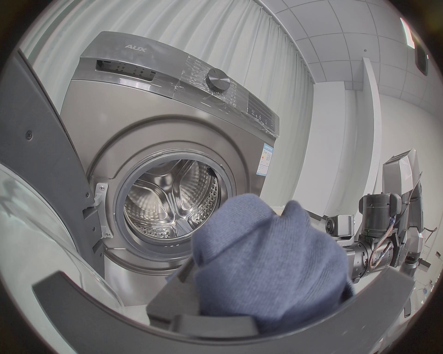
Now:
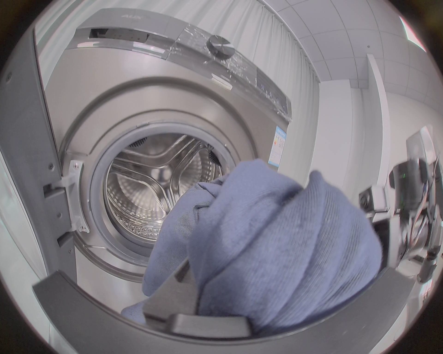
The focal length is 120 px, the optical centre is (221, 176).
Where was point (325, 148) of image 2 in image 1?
[317, 148]
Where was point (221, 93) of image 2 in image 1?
[217, 123]
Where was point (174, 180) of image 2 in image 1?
[175, 184]
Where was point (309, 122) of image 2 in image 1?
[302, 124]
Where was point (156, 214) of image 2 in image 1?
[158, 215]
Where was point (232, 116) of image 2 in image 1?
[226, 140]
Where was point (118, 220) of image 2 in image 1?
[132, 224]
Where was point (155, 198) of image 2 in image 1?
[157, 200]
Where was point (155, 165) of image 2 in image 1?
[158, 174]
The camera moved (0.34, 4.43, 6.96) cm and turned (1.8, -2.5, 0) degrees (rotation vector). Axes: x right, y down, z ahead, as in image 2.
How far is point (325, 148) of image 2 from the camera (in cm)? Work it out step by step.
Match in image 1: (317, 148)
Lens distortion: too large to triangulate
Estimated depth ≈ 178.1 cm
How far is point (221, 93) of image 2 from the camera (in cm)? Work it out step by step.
Match in image 1: (217, 123)
Lens distortion: too large to triangulate
Estimated depth ≈ 20.0 cm
